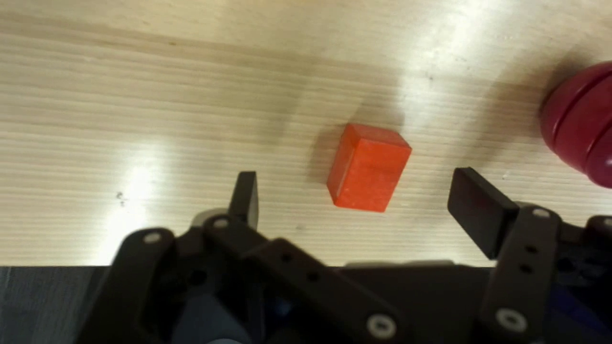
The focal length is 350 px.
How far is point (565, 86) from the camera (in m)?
0.182
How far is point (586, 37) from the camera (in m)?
0.179
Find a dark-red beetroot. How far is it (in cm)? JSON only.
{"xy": [585, 126], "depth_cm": 16.6}
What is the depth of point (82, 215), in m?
0.200
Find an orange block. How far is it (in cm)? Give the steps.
Position in the image: (373, 172)
Opposite edges: (355, 209), (381, 128)
Apparent size = √((381 − 355)² + (209 − 128)²) = 85 px
Physical size ≈ 4.5 cm
Distance from the camera = focal length × physical size ÷ apparent size = 350 × 4.5 ÷ 85 = 18.5 cm
